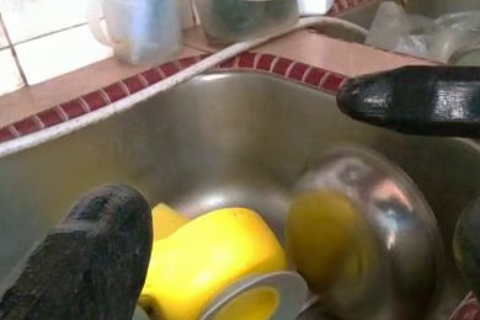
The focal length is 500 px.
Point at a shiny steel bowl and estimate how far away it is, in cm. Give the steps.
Pixel: (364, 236)
Edges: (306, 171), (425, 305)
Apparent span = √((425 - 306)² + (305 - 171)²) = 179 px
Real span ≈ 11.6 cm
Depth = focal length × real span / apparent span = 500 × 11.6 / 179 = 32.4 cm
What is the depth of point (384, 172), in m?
0.314
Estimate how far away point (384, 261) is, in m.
0.307
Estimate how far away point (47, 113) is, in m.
0.387
